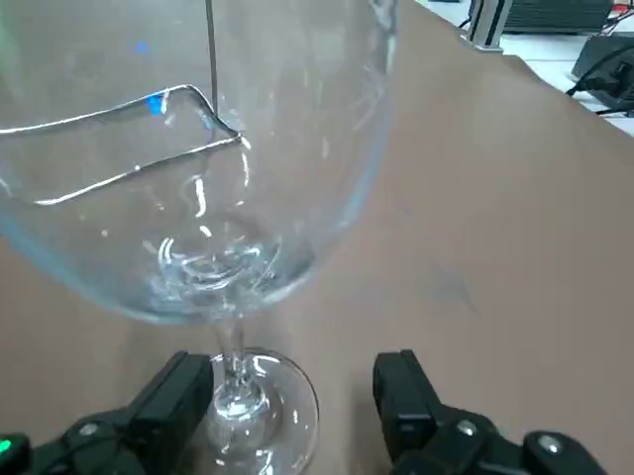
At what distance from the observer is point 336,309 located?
217 millimetres

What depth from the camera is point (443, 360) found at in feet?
0.644

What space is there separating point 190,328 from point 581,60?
647 mm

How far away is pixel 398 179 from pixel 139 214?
0.201 meters

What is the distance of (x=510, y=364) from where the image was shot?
0.197 meters

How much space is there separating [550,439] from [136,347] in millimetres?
179

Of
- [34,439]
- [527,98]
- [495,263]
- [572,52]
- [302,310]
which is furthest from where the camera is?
[572,52]

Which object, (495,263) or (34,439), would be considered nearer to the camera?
(34,439)

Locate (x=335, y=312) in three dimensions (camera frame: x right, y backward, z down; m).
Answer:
(0.009, -0.215, 0.040)

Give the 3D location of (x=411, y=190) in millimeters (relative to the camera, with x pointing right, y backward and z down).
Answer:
(74, -310, -41)

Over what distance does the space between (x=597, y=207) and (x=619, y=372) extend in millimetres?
162

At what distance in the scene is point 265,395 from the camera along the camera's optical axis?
17.6cm

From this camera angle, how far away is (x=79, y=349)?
7.43 inches

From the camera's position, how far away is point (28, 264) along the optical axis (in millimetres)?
227

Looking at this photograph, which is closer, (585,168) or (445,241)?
(445,241)

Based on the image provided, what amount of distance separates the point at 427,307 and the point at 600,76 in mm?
486

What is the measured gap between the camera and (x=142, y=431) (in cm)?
9.6

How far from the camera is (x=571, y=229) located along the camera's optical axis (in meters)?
0.284

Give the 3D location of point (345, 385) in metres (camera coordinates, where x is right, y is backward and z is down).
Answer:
(0.012, -0.183, 0.069)

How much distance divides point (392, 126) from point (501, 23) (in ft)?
1.187

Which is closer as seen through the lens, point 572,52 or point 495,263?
point 495,263

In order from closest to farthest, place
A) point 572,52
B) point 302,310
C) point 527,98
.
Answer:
point 302,310, point 527,98, point 572,52

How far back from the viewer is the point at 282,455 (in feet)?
0.518
